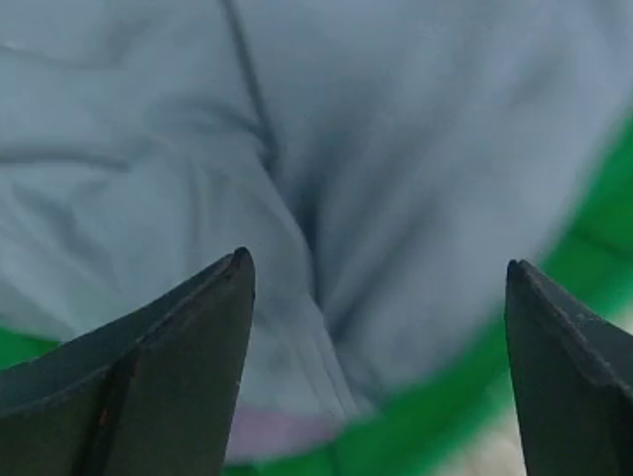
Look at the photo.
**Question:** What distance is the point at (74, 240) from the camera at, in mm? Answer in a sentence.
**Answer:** That's 215 mm.

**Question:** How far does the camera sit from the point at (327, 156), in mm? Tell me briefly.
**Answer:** Looks like 181 mm.

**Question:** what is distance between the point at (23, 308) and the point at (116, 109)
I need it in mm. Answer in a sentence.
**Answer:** My estimate is 72 mm.

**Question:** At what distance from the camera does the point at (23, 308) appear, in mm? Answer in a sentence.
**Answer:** The point at (23, 308) sits about 224 mm away.

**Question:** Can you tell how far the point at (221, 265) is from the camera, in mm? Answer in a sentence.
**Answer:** That's 139 mm.

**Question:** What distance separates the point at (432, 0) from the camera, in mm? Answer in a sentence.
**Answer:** Its depth is about 165 mm.

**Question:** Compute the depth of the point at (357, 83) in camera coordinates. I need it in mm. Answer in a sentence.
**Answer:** It's 173 mm away.

